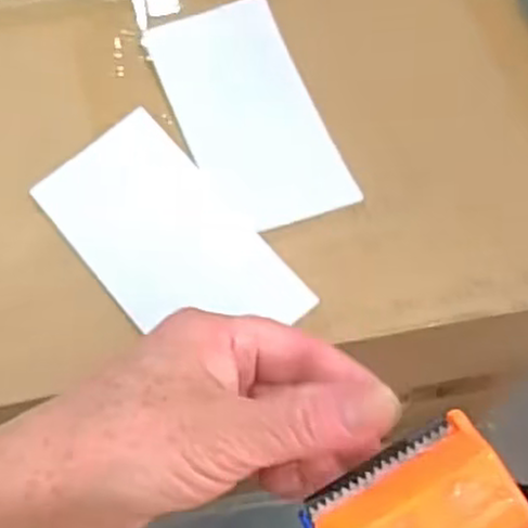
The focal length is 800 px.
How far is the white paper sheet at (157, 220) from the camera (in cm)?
40.8
